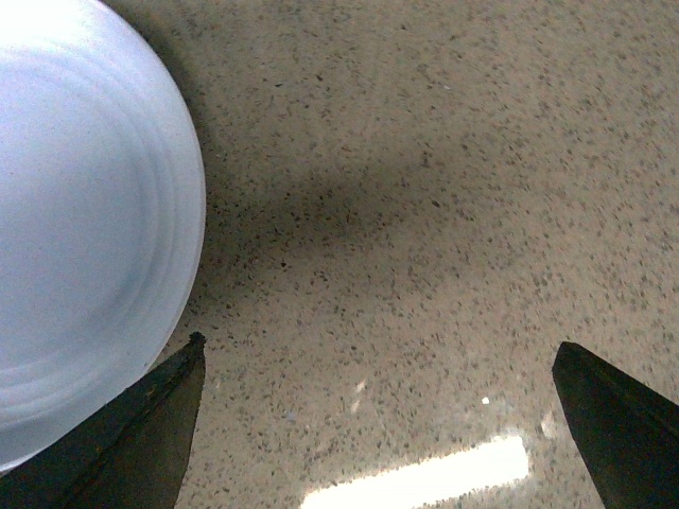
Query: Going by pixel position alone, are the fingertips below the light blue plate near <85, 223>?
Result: yes
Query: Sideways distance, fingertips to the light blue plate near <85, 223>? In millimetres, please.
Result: left: 126
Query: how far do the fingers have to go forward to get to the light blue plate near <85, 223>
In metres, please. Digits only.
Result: 0.100
